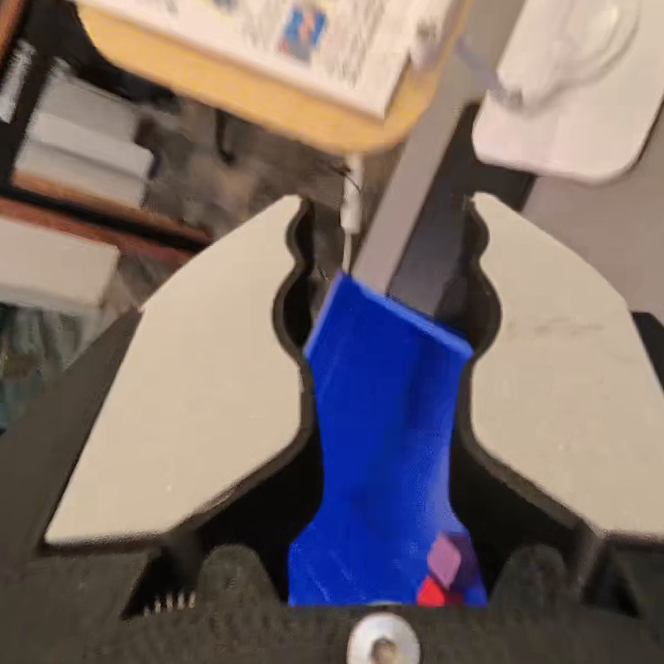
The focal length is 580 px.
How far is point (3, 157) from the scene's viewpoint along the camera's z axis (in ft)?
4.49

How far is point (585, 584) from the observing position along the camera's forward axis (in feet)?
0.22

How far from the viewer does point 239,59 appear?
33.2cm

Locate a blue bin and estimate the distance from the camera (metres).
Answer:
(386, 419), 0.518 metres

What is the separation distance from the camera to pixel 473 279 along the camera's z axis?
0.321 ft

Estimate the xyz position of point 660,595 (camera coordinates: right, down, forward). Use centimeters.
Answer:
(3.3, 2.5, 5.8)

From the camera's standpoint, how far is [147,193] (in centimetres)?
389.1

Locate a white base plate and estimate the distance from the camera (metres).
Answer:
(611, 23), 0.385 metres

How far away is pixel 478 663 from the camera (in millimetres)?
52

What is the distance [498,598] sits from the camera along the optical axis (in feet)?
0.19

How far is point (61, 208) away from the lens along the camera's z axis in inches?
69.08
